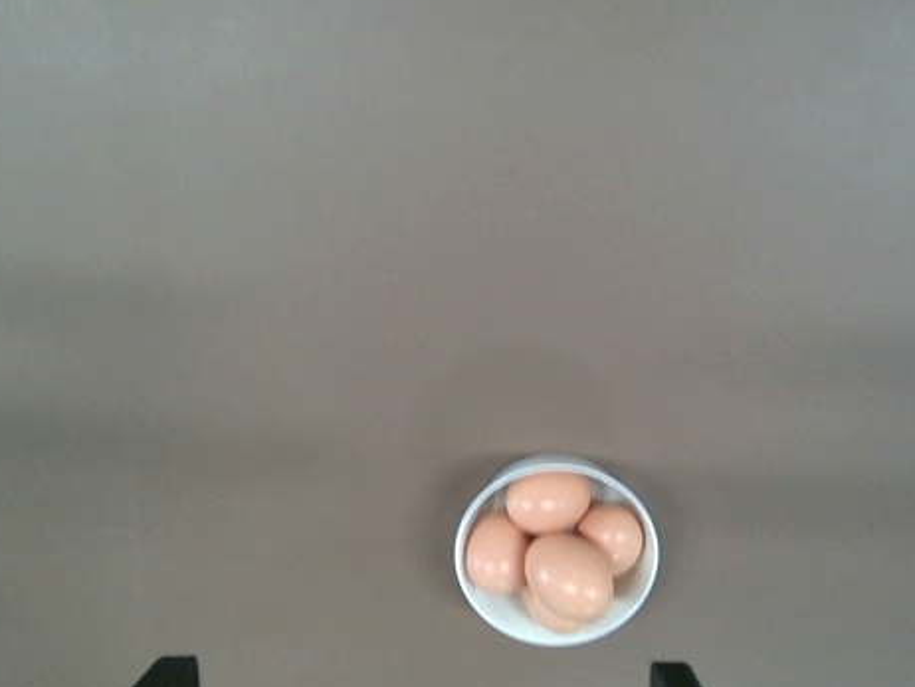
Claim one: the white bowl at (502, 612) is bigger than the egg at (567, 569). Claim two: the egg at (567, 569) is bigger than the white bowl at (502, 612). Which claim is false, claim two or claim one?
A) claim two B) claim one
A)
Does the white bowl at (502, 612) need a smaller clear spot on the shelf than the egg at (567, 569) before the robot sets it down?
A) yes B) no
B)
